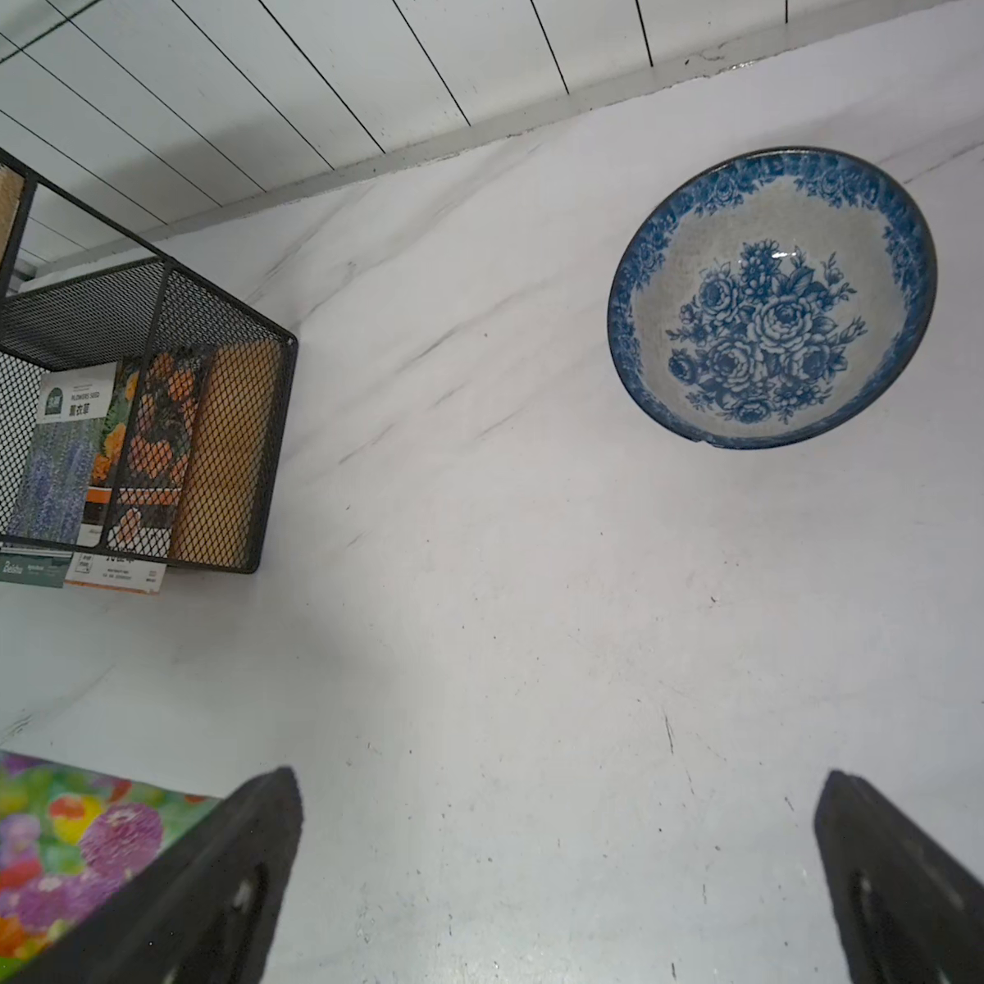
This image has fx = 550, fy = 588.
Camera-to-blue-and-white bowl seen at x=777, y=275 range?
around 25.6 centimetres
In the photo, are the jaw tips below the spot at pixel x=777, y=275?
yes
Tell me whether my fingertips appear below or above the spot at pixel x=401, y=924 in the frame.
above
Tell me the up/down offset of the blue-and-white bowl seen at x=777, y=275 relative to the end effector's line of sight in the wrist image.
5.8 centimetres up
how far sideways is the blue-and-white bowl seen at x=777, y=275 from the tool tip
9.8 centimetres to the right
